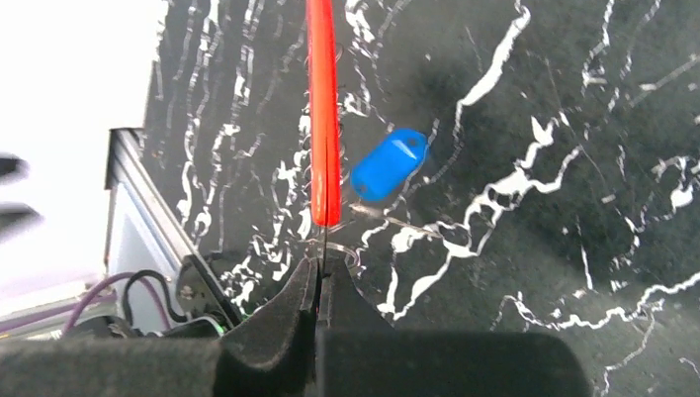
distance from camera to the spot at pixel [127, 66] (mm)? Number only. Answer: 505
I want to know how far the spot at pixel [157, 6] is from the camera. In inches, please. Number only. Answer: 17.0
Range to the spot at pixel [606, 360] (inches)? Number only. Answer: 7.2
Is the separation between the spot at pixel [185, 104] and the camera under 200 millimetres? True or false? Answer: False.
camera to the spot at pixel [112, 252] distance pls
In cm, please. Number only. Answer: 63.4
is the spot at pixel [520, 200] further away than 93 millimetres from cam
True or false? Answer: True.
